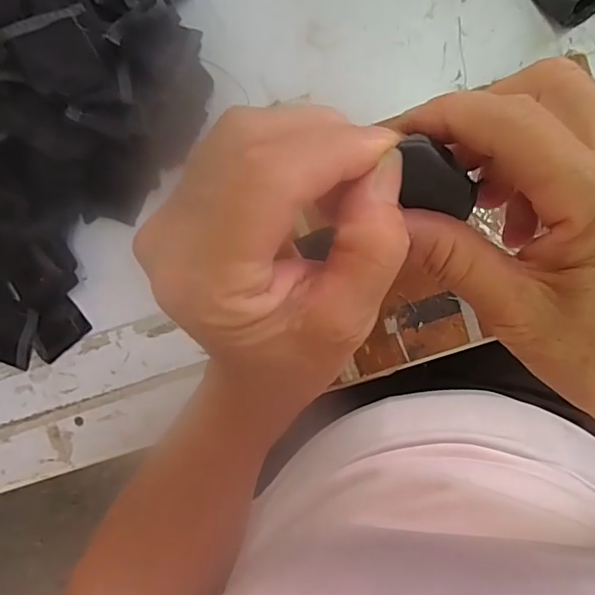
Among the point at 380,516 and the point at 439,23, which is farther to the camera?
the point at 439,23

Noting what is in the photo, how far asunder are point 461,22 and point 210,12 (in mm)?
191

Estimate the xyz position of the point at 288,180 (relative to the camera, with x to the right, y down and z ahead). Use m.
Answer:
(-0.001, -0.029, 0.131)

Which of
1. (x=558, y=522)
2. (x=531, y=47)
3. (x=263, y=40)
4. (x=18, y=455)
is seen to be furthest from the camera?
(x=18, y=455)

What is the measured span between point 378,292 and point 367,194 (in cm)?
2.8

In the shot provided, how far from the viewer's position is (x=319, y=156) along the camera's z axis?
5.23 inches

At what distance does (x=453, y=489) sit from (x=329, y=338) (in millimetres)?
177

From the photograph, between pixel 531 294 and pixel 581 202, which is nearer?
pixel 581 202

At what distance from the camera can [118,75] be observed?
0.367 meters

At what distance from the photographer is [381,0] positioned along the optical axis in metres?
0.393

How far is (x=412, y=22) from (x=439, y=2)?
0.080 ft

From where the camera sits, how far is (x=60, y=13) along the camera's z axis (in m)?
0.358

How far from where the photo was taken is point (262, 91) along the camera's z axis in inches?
16.11

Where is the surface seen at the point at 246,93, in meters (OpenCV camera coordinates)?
(-0.035, -0.156, 0.412)

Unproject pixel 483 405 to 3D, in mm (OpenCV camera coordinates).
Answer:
(140, 81, 367)

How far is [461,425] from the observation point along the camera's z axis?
0.357 metres

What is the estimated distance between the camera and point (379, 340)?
1.268ft

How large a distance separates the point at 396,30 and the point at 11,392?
42.0cm

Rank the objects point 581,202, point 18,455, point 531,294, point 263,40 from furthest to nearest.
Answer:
point 18,455 → point 263,40 → point 531,294 → point 581,202

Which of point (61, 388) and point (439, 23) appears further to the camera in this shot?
point (61, 388)

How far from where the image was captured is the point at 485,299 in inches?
6.01

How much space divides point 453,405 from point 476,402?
0.017 m

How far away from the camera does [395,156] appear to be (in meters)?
0.144
